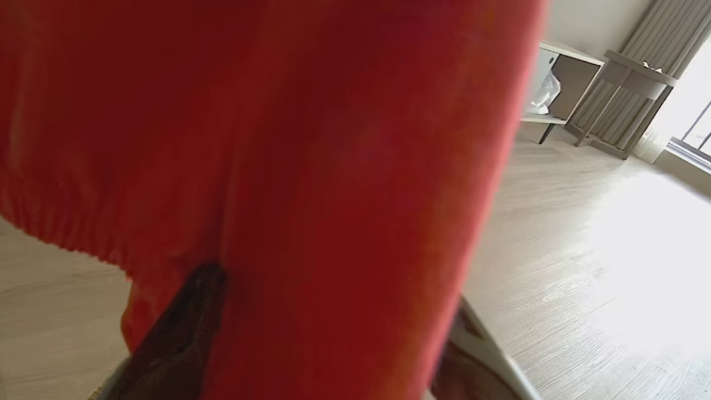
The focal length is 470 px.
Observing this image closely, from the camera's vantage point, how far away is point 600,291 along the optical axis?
143.4 cm

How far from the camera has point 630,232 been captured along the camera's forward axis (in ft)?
6.481

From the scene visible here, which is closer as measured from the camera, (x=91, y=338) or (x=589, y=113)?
(x=91, y=338)

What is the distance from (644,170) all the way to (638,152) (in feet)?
0.644

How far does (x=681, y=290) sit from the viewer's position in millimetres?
1665

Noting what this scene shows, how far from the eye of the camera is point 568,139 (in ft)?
9.899

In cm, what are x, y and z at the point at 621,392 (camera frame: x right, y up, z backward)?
(57.6, -42.1, -106.4)

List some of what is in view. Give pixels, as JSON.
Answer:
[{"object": "red fabric", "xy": [276, 97]}]

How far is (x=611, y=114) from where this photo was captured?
9.971 ft

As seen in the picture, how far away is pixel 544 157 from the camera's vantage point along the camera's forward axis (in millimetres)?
2473

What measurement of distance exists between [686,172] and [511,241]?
91.18 inches

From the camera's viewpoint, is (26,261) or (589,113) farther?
(589,113)

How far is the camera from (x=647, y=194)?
2.570 metres

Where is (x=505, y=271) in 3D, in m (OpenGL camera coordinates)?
(0.406, -0.197, -1.321)

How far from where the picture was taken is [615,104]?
9.860 feet

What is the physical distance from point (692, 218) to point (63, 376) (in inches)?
111.61

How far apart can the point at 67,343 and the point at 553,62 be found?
91.07 inches
